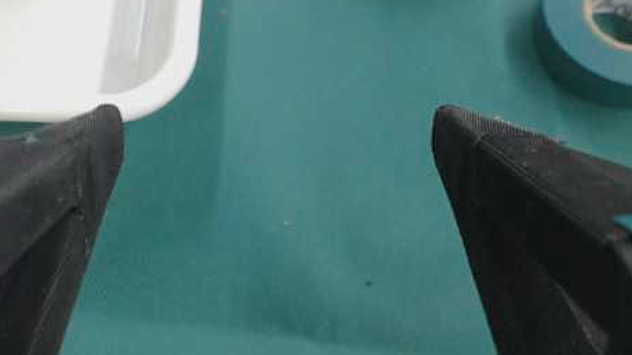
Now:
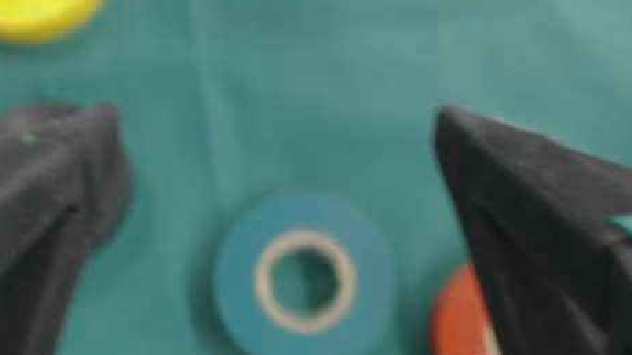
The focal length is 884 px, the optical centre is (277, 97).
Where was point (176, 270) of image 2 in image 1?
out of view
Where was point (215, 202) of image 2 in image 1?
out of view
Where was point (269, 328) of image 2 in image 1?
[588, 38]
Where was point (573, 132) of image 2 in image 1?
out of view
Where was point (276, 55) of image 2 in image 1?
out of view
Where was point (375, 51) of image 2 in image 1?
out of view
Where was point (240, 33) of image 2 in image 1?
out of view
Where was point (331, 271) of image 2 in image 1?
out of view
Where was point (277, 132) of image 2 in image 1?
out of view
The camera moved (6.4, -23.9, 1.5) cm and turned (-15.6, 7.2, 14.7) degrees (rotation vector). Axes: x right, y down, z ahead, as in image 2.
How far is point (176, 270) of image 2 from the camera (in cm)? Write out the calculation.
Match in image 1: out of view, so can't triangulate
Depth by eye ≈ 36.5 cm
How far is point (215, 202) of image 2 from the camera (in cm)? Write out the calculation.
Match in image 1: out of view, so can't triangulate
Depth by eye ≈ 37.4 cm
